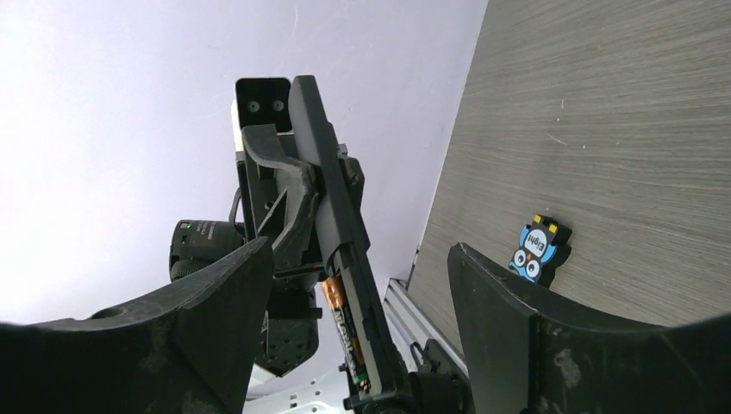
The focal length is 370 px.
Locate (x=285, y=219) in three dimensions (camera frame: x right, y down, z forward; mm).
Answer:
(-44, 6, 201)

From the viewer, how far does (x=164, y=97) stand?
23.00 inches

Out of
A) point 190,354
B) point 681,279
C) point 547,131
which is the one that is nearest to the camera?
point 190,354

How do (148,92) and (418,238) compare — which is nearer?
(148,92)

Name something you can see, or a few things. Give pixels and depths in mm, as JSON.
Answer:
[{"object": "remote", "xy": [323, 185], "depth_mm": 158}, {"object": "orange-and-black battery", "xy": [345, 321], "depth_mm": 145}]

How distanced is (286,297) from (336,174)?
20.0 centimetres

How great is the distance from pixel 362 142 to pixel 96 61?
42.8 cm

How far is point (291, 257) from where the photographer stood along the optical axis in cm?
20.2

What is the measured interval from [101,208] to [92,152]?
0.294 ft

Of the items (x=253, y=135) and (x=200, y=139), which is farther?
(x=200, y=139)

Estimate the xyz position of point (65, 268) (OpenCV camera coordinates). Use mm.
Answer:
(-493, 99, 602)

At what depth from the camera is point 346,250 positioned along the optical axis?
146mm

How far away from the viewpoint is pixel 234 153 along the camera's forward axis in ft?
2.05

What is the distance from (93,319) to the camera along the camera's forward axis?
7.3 cm

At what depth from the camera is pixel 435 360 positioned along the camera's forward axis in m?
0.53

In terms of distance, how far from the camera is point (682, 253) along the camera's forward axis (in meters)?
0.27

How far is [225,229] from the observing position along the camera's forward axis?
29.8 cm

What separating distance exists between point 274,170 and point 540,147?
1.091 ft
